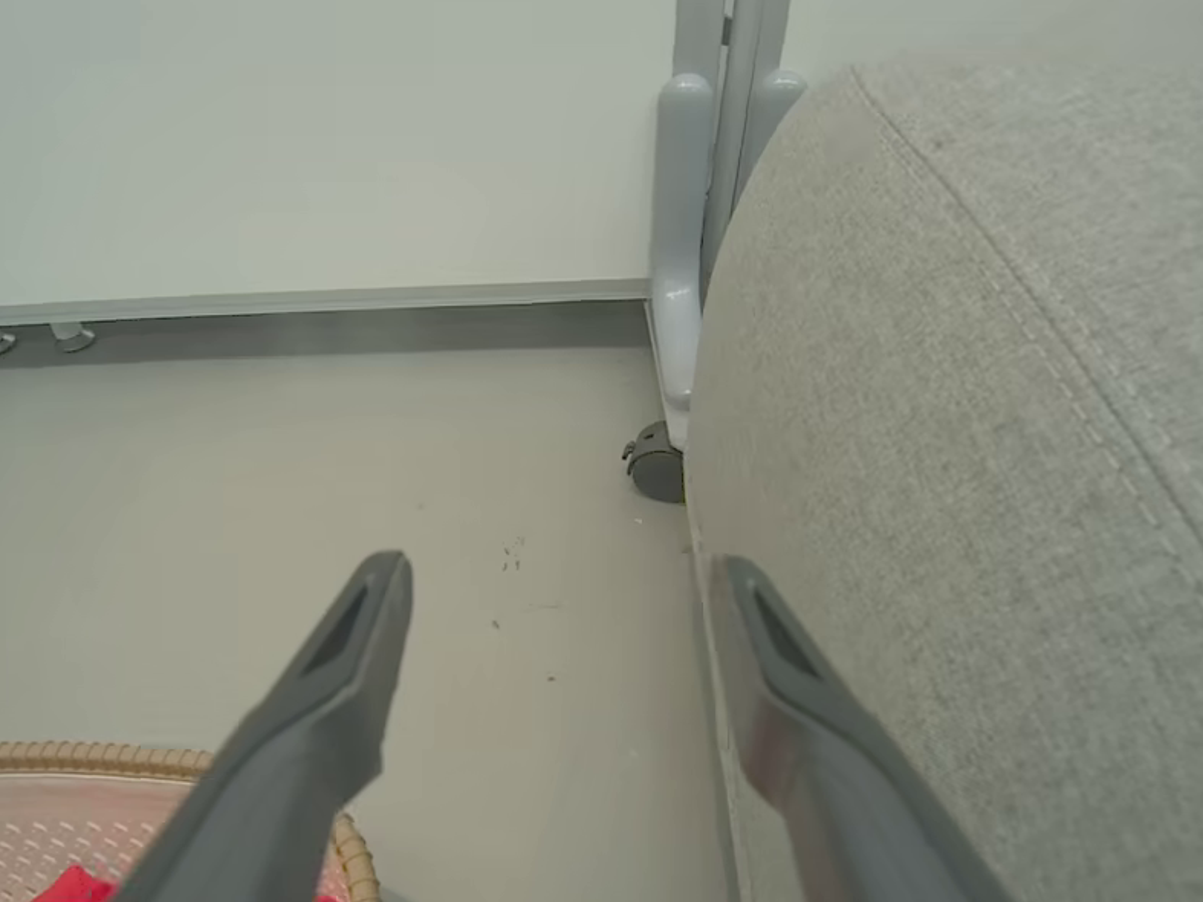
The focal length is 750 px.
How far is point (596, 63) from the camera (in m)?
0.526
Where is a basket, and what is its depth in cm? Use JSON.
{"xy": [11, 763], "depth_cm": 29.4}
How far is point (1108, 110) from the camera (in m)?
0.190
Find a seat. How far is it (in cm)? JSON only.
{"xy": [1084, 425], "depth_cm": 14.2}
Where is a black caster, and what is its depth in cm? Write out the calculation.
Position in the image: (655, 462)
Endpoints: (638, 434), (676, 503)
Size in the image = sqrt((676 - 638)^2 + (503 - 434)^2) = 79 px
Real size ≈ 6.0 cm
Depth = focal length * real size / size in the image = 750 * 6.0 / 79 = 57.0 cm
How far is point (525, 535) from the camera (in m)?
0.552
